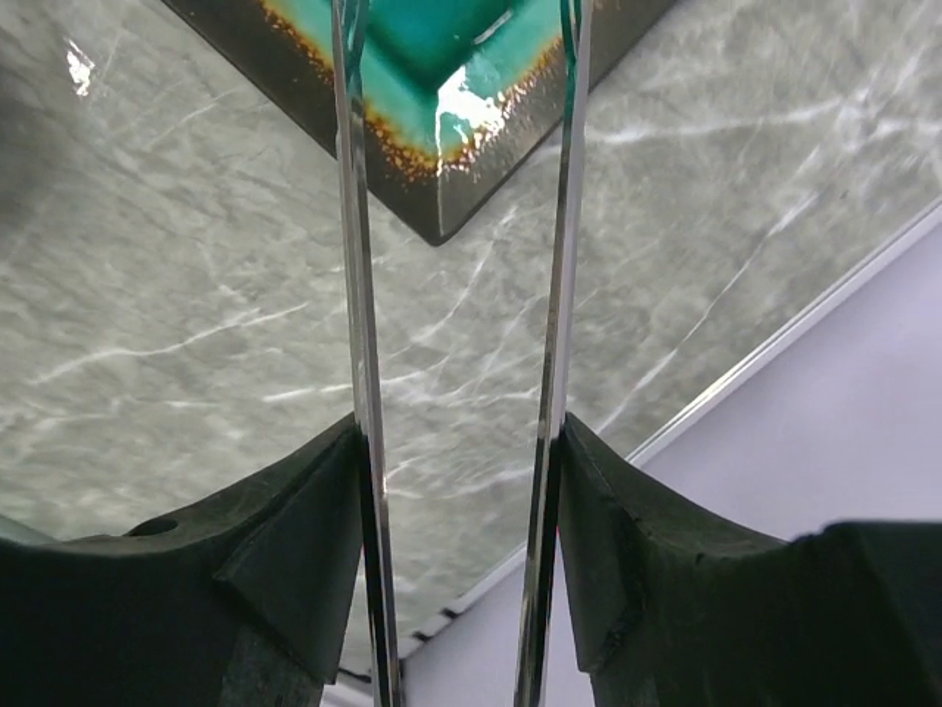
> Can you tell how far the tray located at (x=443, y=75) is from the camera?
About 23.4 cm.
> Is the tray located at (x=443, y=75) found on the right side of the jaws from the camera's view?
No.
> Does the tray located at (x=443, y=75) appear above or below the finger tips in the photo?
Above.
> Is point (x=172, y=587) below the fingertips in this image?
Yes.
